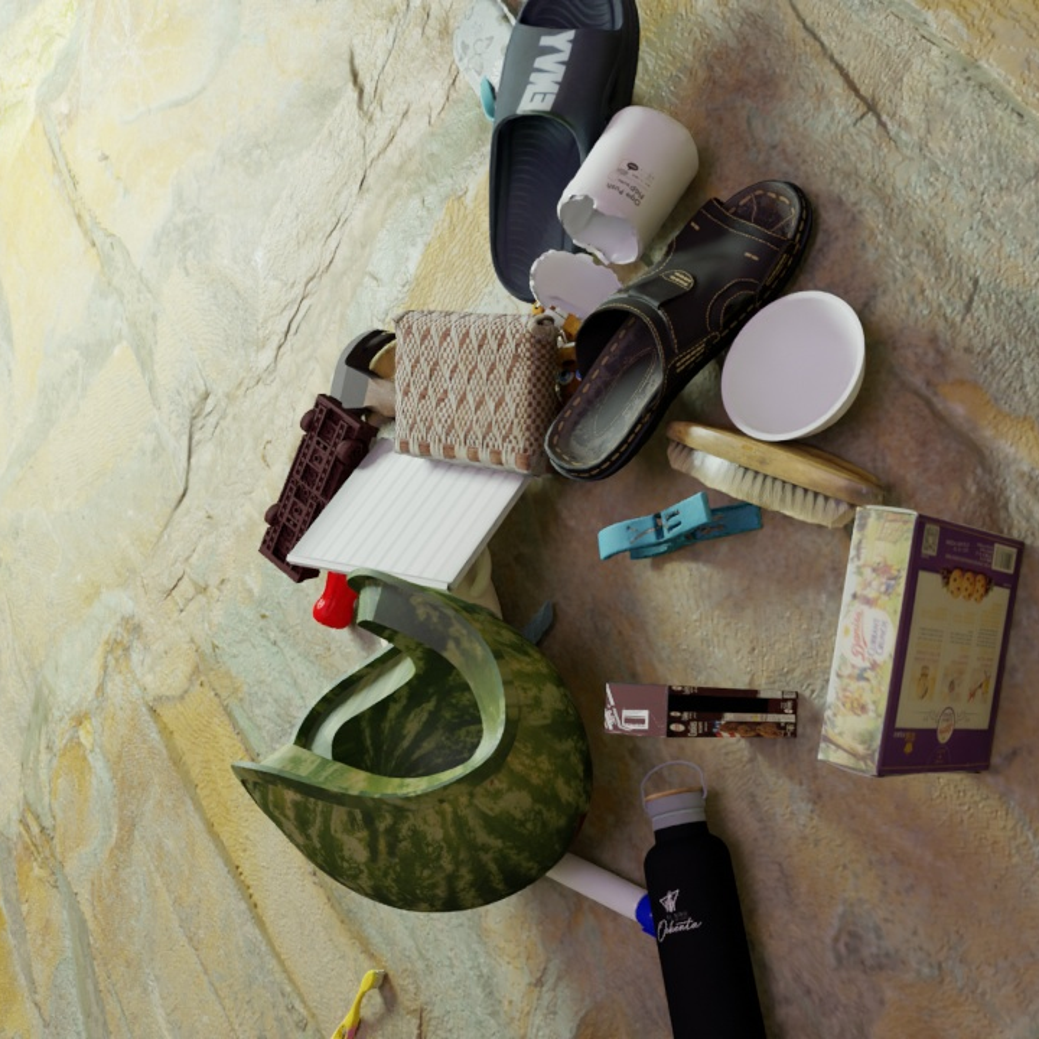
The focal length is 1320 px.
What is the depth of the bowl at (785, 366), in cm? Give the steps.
Edges: (796, 291), (796, 440)
Physical size across the view ≈ 10.3 cm
Apparent size = 440 − 291 = 149 px
Depth = focal length × physical size ÷ apparent size = 1320 × 10.3 ÷ 149 = 91.2 cm
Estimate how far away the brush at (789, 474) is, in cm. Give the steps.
Edges: (666, 431), (882, 503)
Physical size across the view ≈ 15.8 cm
Apparent size = √((882 − 666)² + (503 − 431)²) = 228 px
Depth = focal length × physical size ÷ apparent size = 1320 × 15.8 ÷ 228 = 91.5 cm
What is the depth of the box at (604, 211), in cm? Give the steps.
Edges: (675, 118), (544, 309)
Physical size across the view ≈ 17.4 cm
Apparent size = √((675 − 544)² + (309 − 118)²) = 232 px
Depth = focal length × physical size ÷ apparent size = 1320 × 17.4 ÷ 232 = 99.0 cm
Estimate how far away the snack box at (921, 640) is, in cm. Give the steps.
Edges: (938, 518), (897, 775)
Physical size across the view ≈ 15.2 cm
Apparent size = √((938 − 897)² + (775 − 518)²) = 260 px
Depth = focal length × physical size ÷ apparent size = 1320 × 15.2 ÷ 260 = 77.2 cm
